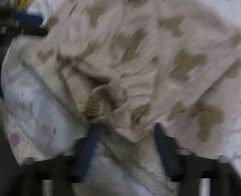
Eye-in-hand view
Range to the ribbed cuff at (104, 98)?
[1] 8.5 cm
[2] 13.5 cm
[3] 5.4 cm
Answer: [2] 13.5 cm
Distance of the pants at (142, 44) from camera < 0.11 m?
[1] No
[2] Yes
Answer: [1] No
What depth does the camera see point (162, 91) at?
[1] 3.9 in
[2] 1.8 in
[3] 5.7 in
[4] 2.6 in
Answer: [3] 5.7 in
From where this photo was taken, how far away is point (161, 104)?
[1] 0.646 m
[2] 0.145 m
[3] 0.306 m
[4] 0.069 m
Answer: [2] 0.145 m
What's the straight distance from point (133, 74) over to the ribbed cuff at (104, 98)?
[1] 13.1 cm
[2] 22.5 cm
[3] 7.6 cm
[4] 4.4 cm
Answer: [4] 4.4 cm
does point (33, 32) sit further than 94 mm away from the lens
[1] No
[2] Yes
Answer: [2] Yes
